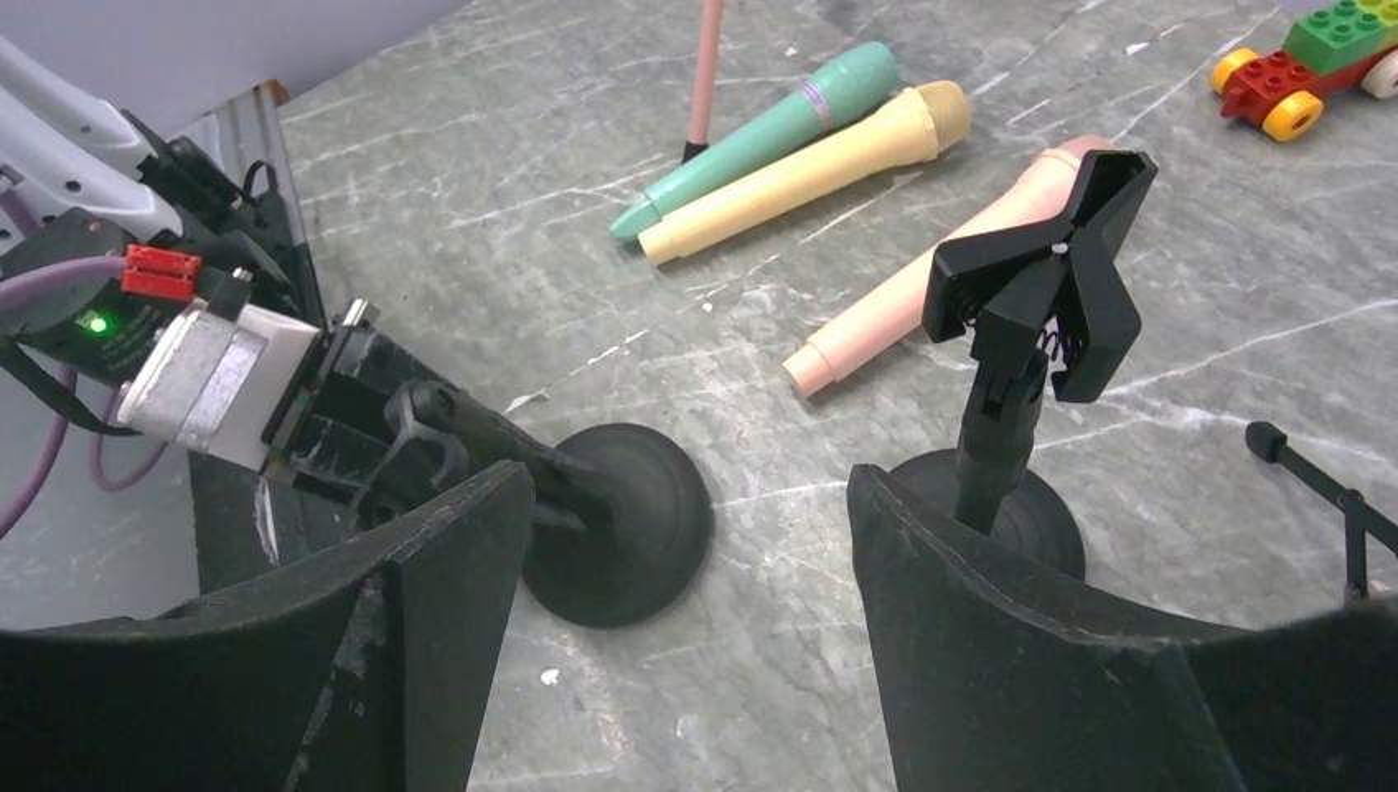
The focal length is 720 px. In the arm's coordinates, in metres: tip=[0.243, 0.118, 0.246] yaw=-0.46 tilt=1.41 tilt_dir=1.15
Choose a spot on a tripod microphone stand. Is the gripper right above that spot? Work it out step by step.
Tripod microphone stand: at (1026, 276)
Spot straight below the gripper: (812, 676)
Error right in the image ≈ 0.082 m
Error up in the image ≈ 0.056 m
Image right, in the arm's axes = (cos(yaw), sin(yaw)) = (cos(-0.46), sin(-0.46)) = (0.896, -0.444)
Image up, in the arm's axes = (-sin(yaw), cos(yaw)) = (0.444, 0.896)
Move = error right × image right + error up × image up = 0.082 × (0.896, -0.444) + 0.056 × (0.444, 0.896) = (0.098, 0.014) m
Target = tip + move = (0.243, 0.118) + (0.098, 0.014) = (0.341, 0.132) m
Distance to move = √(0.098² + 0.014²) = 0.099 m
Lined up (within 0.02 m)? 0.099 ≥ 0.02, so no
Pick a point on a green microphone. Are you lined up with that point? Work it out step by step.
Green microphone: at (851, 83)
Spot straight below the gripper: (812, 676)
Error right in the image ≈ 0.058 m
Error up in the image ≈ 0.380 m
Image right, in the arm's axes = (cos(yaw), sin(yaw)) = (cos(-0.46), sin(-0.46)) = (0.896, -0.444)
Image up, in the arm's axes = (-sin(yaw), cos(yaw)) = (0.444, 0.896)
Move = error right × image right + error up × image up = 0.058 × (0.896, -0.444) + 0.380 × (0.444, 0.896) = (0.221, 0.315) m
Target = tip + move = (0.243, 0.118) + (0.221, 0.315) = (0.464, 0.433) m
Distance to move = √(0.221² + 0.315²) = 0.385 m
Lined up (within 0.02 m)? 0.385 ≥ 0.02, so no
